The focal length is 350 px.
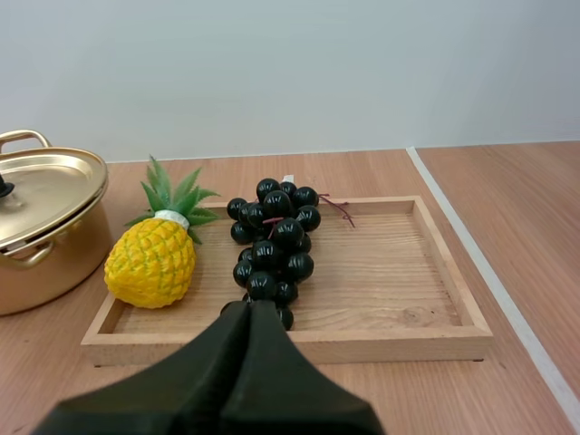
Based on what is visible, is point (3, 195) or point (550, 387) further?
point (3, 195)

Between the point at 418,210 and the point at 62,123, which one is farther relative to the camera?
the point at 62,123

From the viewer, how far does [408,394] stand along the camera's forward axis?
0.694 ft

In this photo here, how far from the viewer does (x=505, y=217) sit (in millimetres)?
346

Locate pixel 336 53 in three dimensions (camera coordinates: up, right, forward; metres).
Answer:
(0.194, 0.049, 0.403)

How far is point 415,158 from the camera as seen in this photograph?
0.45 m

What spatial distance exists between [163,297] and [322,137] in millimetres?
306

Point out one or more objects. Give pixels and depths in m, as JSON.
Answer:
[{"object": "pineapple", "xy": [154, 258], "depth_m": 0.234}]

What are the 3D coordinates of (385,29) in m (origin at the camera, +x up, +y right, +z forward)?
(0.213, 0.102, 0.388)

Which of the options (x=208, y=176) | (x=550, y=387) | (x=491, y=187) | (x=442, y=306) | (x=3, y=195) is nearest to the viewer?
(x=550, y=387)

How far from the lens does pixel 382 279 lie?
0.915 feet

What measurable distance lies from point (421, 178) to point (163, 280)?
310 mm

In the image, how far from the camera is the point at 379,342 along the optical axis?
219 mm

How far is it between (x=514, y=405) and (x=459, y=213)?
7.68 inches

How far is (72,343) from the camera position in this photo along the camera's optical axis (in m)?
0.26

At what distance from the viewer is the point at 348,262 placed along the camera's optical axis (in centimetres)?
29.6

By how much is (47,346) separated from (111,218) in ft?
0.52

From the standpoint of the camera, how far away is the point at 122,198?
412 mm
